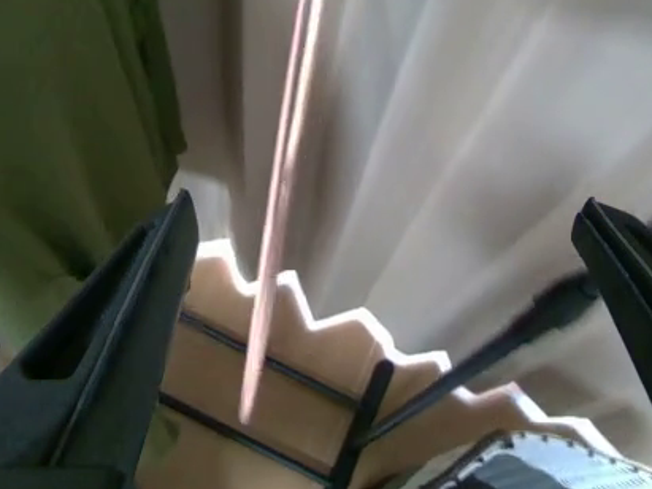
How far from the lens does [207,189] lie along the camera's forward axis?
99.2cm

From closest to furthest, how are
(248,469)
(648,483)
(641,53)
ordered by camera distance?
(641,53) → (648,483) → (248,469)

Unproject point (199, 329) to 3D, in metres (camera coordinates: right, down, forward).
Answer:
(-0.262, 0.176, 1.080)

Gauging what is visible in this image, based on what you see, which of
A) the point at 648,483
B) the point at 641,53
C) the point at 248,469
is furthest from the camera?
the point at 248,469

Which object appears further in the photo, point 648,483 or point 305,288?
point 305,288

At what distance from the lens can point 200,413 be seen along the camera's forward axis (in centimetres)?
102.0

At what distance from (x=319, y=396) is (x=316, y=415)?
0.04 m

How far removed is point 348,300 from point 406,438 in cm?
31.3

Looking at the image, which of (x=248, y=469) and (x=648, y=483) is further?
(x=248, y=469)

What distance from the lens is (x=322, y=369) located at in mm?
1095

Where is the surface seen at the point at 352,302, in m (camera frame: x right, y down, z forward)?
(0.058, 0.125, 1.101)

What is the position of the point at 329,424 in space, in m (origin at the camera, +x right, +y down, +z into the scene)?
(0.007, 0.369, 1.054)

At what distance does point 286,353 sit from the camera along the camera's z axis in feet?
3.59

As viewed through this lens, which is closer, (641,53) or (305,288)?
(641,53)

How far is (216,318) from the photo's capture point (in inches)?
44.42

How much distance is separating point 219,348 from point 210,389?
0.274 feet

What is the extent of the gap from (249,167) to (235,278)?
1.320ft

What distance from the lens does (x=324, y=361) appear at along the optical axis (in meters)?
1.10

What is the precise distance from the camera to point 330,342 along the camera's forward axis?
3.662ft

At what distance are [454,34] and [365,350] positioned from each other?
30.71 inches

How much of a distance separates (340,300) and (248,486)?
0.41 meters

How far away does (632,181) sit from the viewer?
551 mm

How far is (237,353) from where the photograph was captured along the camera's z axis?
42.45 inches
